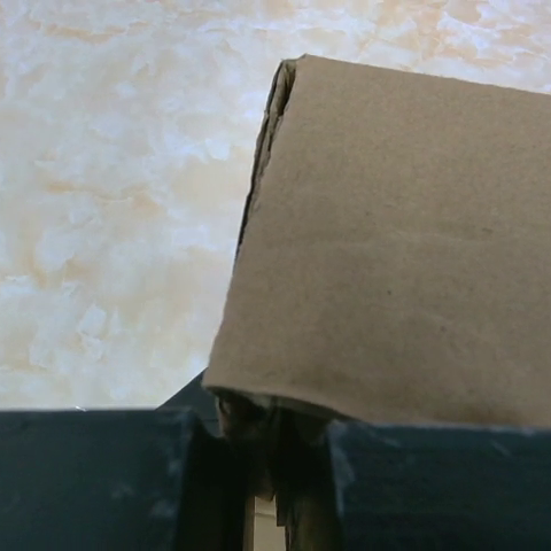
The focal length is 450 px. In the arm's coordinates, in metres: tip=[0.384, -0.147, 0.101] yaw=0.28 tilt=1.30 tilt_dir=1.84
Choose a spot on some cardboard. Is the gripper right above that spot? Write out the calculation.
Cardboard: pixel (428, 276)
Going straight down, the gripper lands at: (261, 384)
Error right in the picture ≈ 0.024 m
Error up in the picture ≈ -0.015 m (measured in the arm's xy plane; from this camera angle, the point appears above the landing spot)
Picture right, in the arm's axes = (cos(yaw), sin(yaw)) = (cos(0.28), sin(0.28)) = (0.961, 0.276)
Picture up, in the arm's axes = (-sin(yaw), cos(yaw)) = (-0.276, 0.961)
Move = error right × picture right + error up × picture up = 0.024 × (0.961, 0.276) + (-0.015) × (-0.276, 0.961) = (0.027, -0.008) m
Target = tip + move = (0.384, -0.147) + (0.027, -0.008) = (0.411, -0.155) m
Distance to move = √(0.027² + (-0.008)²) = 0.028 m
Lined up (within 0.02 m)? 0.028 ≥ 0.02, so no
